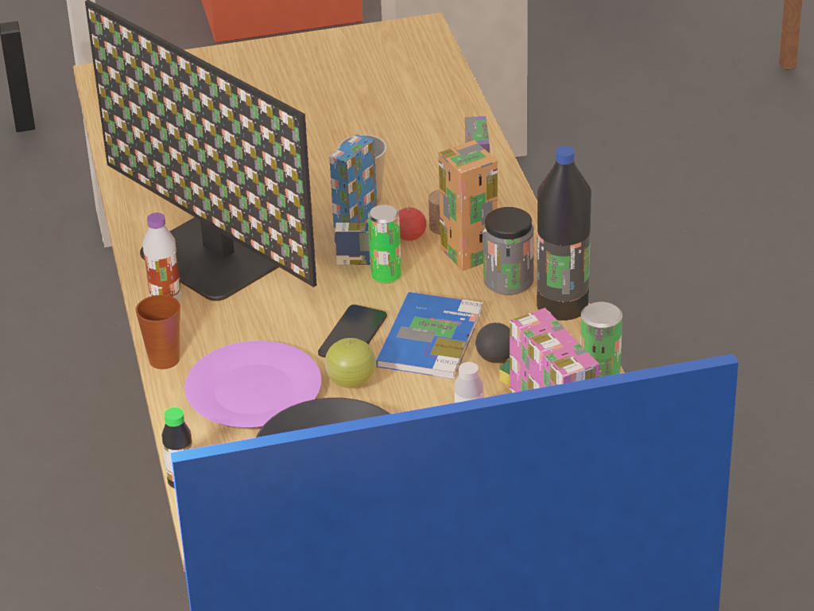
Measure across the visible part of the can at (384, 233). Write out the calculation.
Real size ~ 14.0 cm
Edge pixels: (383, 205), (386, 283)
Size in the image = sqrt((386 - 383)**2 + (283 - 205)**2) = 78 px
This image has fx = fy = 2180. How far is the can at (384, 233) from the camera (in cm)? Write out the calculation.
Depth = focal length * real size / size in the image = 2180 * 14.0 / 78 = 391.3 cm
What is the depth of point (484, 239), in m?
3.69
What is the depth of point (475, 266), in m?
3.80
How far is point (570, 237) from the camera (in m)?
3.56
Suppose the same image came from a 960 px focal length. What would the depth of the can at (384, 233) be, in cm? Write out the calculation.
Depth = focal length * real size / size in the image = 960 * 14.0 / 78 = 172.3 cm
